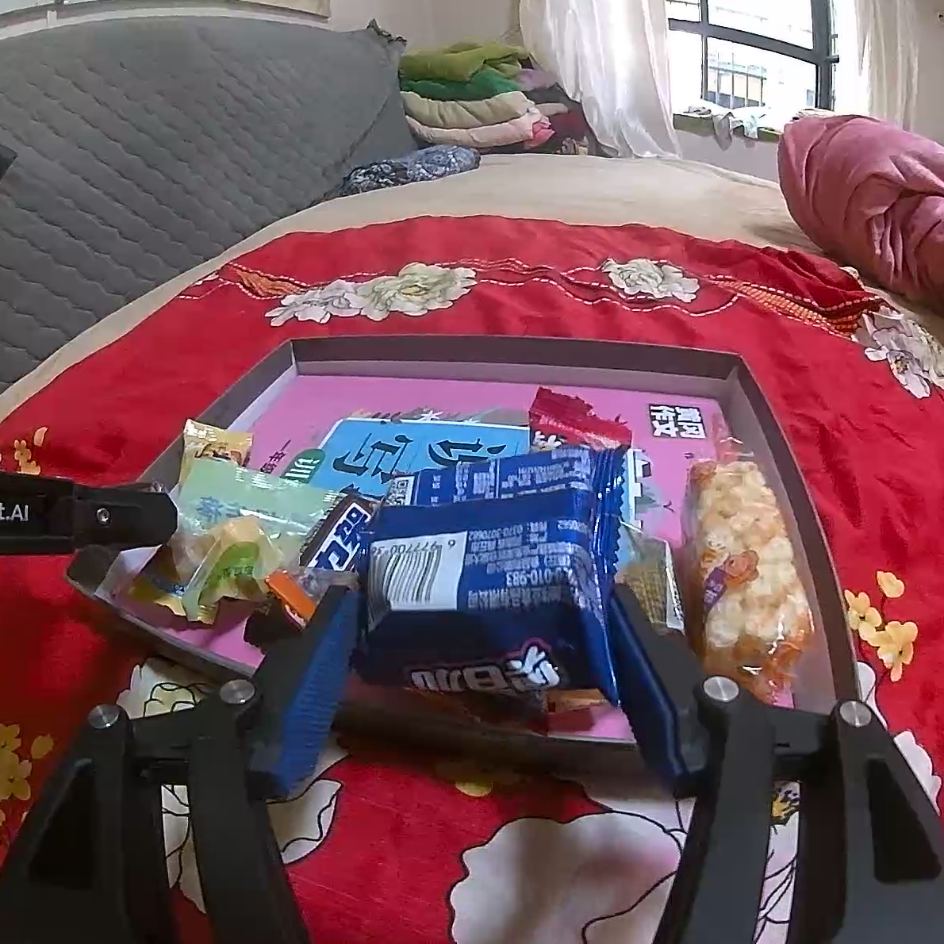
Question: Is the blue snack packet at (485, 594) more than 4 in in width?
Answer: no

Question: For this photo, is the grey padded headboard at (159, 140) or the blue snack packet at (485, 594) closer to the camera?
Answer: The nearer one is the blue snack packet.

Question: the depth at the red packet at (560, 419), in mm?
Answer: I'd estimate 174 mm.

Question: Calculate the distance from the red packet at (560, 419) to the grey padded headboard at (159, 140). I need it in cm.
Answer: ~90.5 cm

